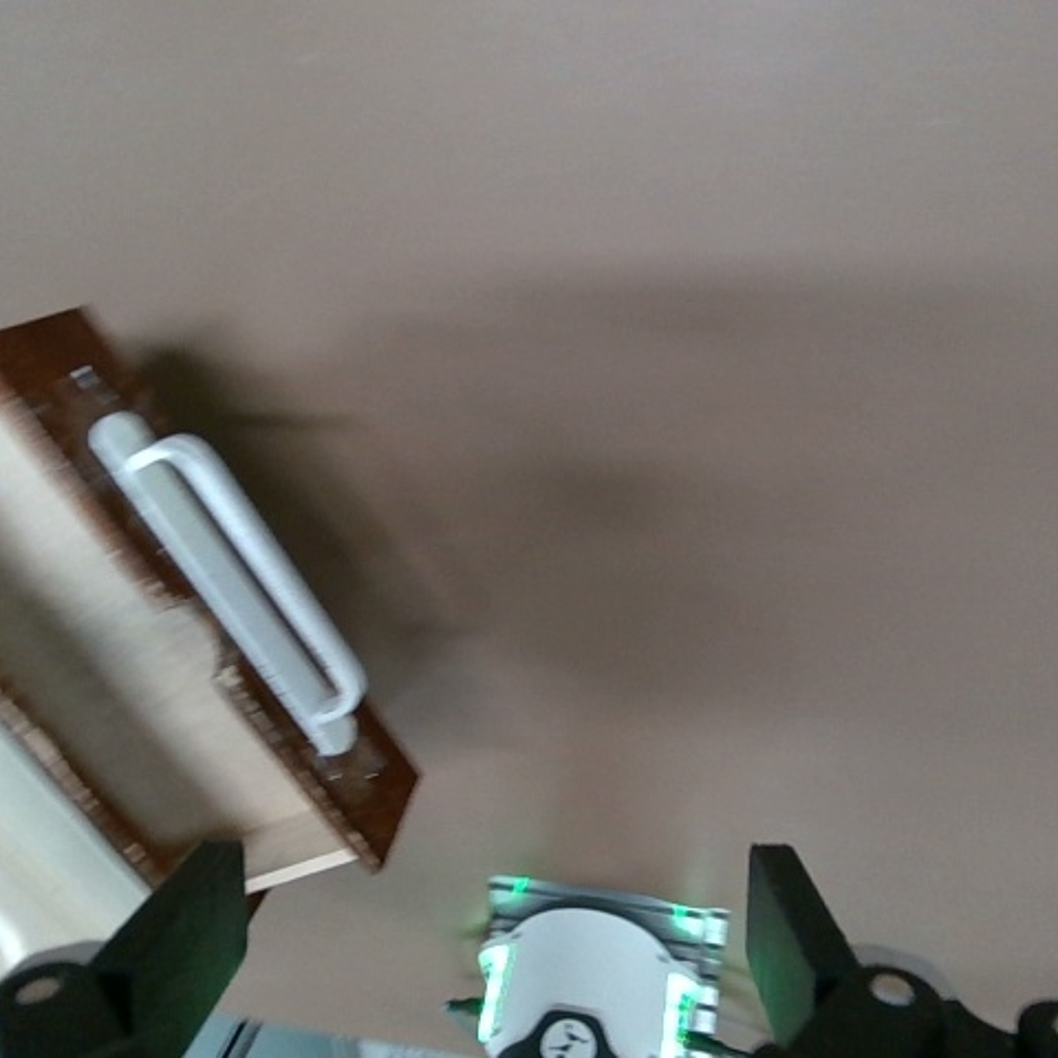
Jaw opening for the long white bar handle seen at (239, 585)? Measure in centimeters.
4.3
How long is the long white bar handle seen at (239, 585) in reality? Measure in centimeters.
20.3
